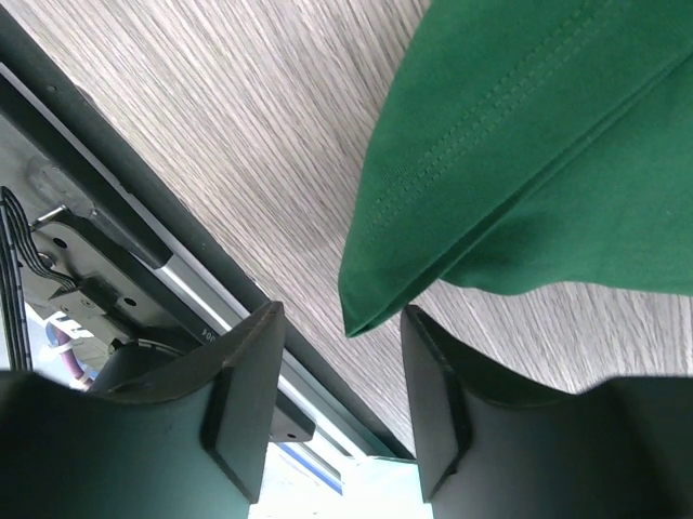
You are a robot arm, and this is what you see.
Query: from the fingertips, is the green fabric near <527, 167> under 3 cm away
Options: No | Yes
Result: No
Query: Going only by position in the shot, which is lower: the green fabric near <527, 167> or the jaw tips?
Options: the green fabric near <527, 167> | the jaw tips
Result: the jaw tips
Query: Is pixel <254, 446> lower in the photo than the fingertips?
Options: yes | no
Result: yes
